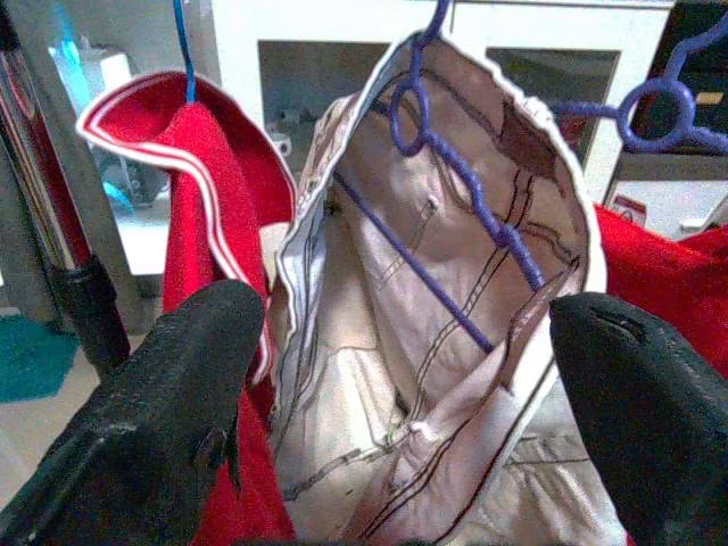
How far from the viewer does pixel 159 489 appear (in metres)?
0.06

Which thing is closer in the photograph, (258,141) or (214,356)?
(214,356)

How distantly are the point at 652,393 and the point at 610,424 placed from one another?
14 mm

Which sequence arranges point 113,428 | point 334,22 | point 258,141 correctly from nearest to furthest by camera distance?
point 113,428
point 258,141
point 334,22

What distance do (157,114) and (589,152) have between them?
0.77 m

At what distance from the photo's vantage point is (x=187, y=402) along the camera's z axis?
2.58 inches

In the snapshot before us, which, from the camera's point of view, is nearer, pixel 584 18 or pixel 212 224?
pixel 212 224

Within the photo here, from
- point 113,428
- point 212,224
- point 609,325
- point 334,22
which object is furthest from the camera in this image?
point 334,22

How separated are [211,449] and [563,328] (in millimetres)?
71

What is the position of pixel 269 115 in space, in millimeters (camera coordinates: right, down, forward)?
(-161, -254, 749)

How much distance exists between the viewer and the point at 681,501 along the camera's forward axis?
6.4cm

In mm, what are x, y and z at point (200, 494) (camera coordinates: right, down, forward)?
(-26, 34, 71)

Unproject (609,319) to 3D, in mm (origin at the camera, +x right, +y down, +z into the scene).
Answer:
(43, 8, 84)

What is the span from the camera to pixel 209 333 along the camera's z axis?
0.07 metres

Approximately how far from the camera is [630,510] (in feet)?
0.24

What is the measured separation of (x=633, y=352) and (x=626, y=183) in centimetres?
97.0

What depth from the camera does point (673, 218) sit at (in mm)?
959

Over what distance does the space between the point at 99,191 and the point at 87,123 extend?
804 millimetres

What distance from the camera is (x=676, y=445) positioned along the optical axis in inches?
2.52

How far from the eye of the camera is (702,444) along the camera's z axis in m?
0.06

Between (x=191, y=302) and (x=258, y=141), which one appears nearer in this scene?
(x=191, y=302)

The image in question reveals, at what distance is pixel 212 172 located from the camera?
20.4 centimetres

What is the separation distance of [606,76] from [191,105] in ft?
2.47
